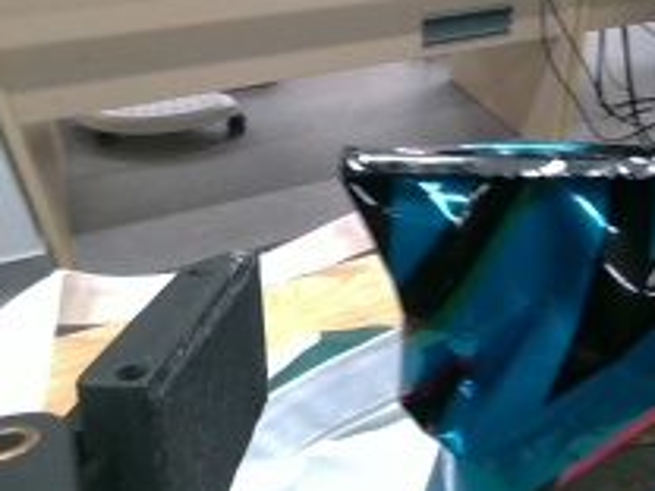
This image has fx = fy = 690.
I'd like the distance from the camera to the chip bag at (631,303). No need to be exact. 9 centimeters
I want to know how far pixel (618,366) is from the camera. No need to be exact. 9 centimeters
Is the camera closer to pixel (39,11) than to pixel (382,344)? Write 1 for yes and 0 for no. 0
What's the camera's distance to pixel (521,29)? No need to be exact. 147 centimeters
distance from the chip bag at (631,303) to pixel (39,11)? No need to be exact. 127 centimeters
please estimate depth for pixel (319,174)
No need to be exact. 169 centimeters
